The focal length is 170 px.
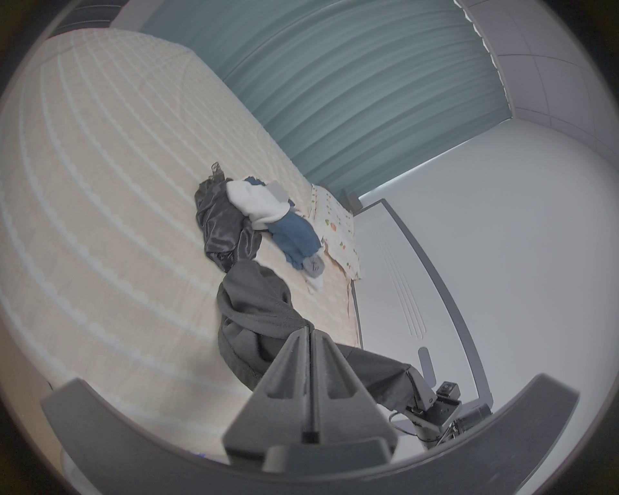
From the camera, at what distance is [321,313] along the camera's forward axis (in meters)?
0.571

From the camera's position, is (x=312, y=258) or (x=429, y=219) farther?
(x=429, y=219)

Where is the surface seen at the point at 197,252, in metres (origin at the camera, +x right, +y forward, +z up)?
(-0.221, 0.294, -0.011)

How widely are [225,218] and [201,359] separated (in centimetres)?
28.0

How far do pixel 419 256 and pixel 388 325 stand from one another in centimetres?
39.4

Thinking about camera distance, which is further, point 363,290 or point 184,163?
point 363,290

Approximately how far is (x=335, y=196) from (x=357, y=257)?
94.3 cm

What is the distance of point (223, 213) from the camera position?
0.349 m

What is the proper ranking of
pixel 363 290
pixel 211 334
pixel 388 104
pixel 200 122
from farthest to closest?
pixel 388 104 → pixel 363 290 → pixel 200 122 → pixel 211 334

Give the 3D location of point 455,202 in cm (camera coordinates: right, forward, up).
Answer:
(93.3, 83.6, 28.8)

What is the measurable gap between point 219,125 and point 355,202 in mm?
1301

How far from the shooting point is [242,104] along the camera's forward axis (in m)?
0.904

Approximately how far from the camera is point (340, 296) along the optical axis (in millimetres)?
772

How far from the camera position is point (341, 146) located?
137.5cm

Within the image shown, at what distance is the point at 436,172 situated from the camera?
3.743 feet

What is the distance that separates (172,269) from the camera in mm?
238

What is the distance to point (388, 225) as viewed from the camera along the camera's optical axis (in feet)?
3.519

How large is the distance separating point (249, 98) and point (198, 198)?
4.740ft

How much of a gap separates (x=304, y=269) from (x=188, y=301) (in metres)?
0.382

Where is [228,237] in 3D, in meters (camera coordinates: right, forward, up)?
(-0.170, 0.334, 0.021)

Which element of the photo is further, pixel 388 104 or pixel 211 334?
pixel 388 104

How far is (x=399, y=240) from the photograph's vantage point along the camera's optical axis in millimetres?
925

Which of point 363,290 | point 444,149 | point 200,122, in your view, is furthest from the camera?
point 444,149
